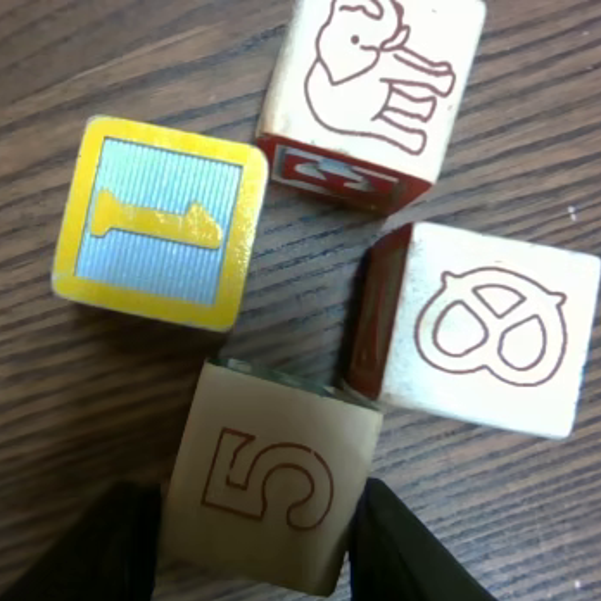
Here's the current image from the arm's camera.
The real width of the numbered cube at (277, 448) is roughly 28mm.
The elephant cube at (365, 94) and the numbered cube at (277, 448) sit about 56mm from each other.
